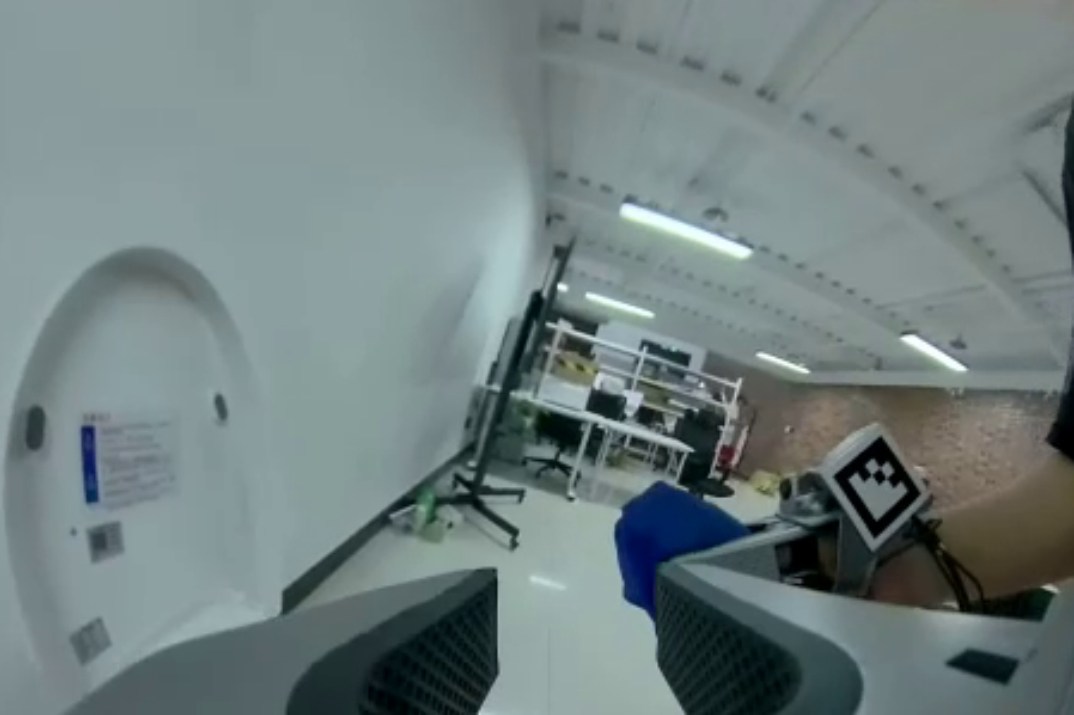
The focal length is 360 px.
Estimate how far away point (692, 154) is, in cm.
252.4
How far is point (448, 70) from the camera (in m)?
0.95
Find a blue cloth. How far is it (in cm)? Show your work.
Position in the image: (666, 524)
Opposite edges: (621, 576), (706, 502)
Span in the image = sqrt((706 - 621)^2 + (576 - 502)^2) = 113 px
True span ≈ 8.5 cm
Distance from the camera = focal length * true span / span in the image = 360 * 8.5 / 113 = 27.1 cm
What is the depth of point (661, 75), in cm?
167.1
